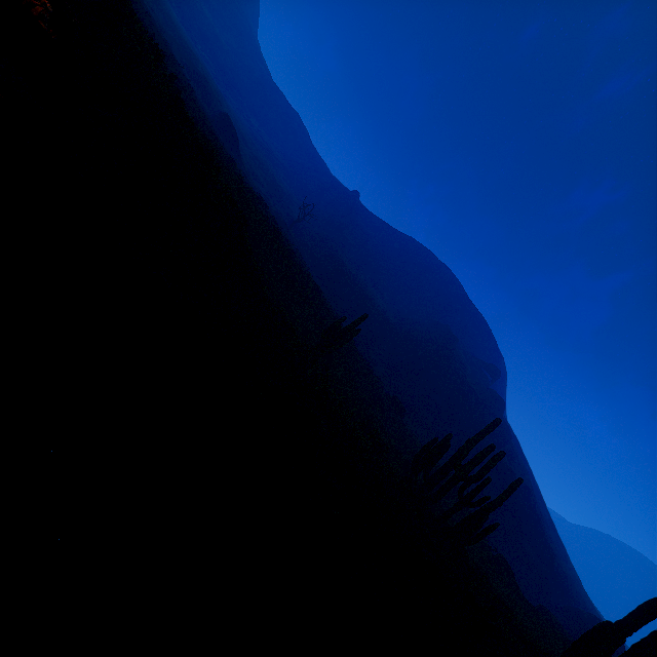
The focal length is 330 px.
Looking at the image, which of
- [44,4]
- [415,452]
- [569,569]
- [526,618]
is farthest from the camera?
[569,569]

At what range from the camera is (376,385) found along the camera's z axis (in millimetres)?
31156

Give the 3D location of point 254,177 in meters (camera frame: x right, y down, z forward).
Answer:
(-13.55, -27.57, 59.81)

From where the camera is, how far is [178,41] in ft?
169

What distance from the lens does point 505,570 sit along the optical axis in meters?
22.6

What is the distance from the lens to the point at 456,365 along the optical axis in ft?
192

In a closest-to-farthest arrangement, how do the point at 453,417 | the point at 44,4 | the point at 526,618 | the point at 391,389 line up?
the point at 44,4 < the point at 526,618 < the point at 391,389 < the point at 453,417

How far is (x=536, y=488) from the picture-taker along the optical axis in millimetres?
62125

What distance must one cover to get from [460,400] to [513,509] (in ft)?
51.5

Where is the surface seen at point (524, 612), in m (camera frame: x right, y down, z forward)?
(10.25, 14.88, 17.22)

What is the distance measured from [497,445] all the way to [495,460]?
42.2 meters

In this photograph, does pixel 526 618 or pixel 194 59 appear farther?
pixel 194 59

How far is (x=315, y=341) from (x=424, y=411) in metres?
26.9

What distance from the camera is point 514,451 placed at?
55.3 metres

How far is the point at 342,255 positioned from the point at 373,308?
45.7 feet

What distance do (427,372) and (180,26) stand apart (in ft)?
263

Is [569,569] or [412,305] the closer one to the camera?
[569,569]

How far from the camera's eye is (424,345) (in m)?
58.2

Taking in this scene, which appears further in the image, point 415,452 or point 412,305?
point 412,305

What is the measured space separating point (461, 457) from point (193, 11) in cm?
10379

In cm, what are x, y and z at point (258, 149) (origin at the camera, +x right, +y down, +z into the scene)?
(-1561, -3977, 7294)

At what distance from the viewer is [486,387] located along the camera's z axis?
2522 inches

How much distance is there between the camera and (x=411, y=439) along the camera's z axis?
30.1m
